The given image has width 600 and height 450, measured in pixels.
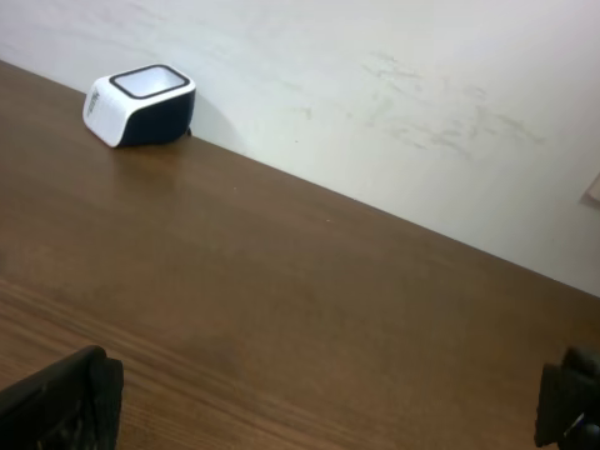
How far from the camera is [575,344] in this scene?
0.496 metres

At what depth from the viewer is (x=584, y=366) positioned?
0.262 feet

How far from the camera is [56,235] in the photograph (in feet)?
1.156

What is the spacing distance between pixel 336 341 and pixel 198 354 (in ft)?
0.402

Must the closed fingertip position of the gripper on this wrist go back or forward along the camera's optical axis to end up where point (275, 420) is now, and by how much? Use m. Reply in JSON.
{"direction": "forward", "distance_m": 0.178}

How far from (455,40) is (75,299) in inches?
20.51

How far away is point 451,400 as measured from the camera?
0.344 m

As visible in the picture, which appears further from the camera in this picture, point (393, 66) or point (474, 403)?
point (393, 66)

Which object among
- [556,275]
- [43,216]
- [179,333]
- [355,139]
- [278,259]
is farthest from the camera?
[556,275]

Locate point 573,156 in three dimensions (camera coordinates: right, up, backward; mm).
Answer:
(386, 96, -559)

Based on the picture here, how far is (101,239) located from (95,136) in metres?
0.219

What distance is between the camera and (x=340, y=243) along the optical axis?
0.505 meters

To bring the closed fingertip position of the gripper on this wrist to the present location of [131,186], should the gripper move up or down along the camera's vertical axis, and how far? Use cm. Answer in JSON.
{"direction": "up", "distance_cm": 7.7}

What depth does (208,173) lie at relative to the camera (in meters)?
0.543

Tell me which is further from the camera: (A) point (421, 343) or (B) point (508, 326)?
(B) point (508, 326)

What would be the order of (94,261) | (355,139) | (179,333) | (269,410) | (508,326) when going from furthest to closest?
(355,139) → (508,326) → (94,261) → (179,333) → (269,410)

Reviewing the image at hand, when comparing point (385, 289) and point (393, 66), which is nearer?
point (385, 289)

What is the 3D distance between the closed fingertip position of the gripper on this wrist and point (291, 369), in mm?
233

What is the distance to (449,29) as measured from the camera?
0.516 metres

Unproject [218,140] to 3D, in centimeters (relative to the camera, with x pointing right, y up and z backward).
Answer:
(-12.7, 13.1, -63.2)

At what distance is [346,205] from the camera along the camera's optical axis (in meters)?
0.606

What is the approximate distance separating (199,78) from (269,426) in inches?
19.53

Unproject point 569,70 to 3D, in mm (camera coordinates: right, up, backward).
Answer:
(350, 201, -513)

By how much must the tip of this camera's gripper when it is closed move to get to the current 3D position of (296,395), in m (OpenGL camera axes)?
(-0.004, -0.090, -0.200)

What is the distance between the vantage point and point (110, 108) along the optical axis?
50.6 cm

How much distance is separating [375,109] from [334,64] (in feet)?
0.278

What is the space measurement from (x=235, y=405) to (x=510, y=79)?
1.703 feet
